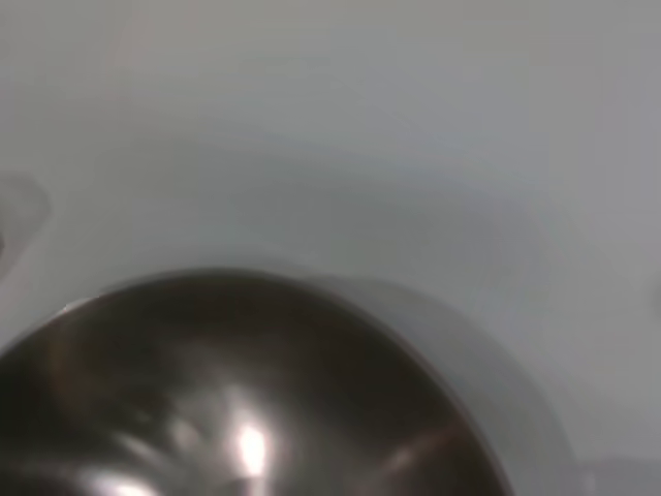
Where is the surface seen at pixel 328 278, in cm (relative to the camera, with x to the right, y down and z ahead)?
(-0.4, 1.4, 29.9)

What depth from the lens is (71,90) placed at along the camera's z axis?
0.357m

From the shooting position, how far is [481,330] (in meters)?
0.282

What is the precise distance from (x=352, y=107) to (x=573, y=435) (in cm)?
18.9

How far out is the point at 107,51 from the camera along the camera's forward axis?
360 millimetres

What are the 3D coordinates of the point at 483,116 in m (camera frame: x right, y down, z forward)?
(0.075, -0.068, 0.320)

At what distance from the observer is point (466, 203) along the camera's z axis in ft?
0.999

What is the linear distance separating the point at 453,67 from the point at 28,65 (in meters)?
0.243

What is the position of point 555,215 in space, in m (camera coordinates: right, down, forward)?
(0.103, -0.016, 0.296)

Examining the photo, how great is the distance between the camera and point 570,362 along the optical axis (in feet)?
0.897

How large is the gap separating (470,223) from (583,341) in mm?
73

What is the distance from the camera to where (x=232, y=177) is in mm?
324

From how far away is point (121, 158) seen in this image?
1.110 feet

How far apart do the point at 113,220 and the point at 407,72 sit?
0.566 ft

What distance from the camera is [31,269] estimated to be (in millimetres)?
322

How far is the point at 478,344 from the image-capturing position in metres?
0.280

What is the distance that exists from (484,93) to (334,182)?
3.59 inches

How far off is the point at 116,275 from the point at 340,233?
0.114 metres
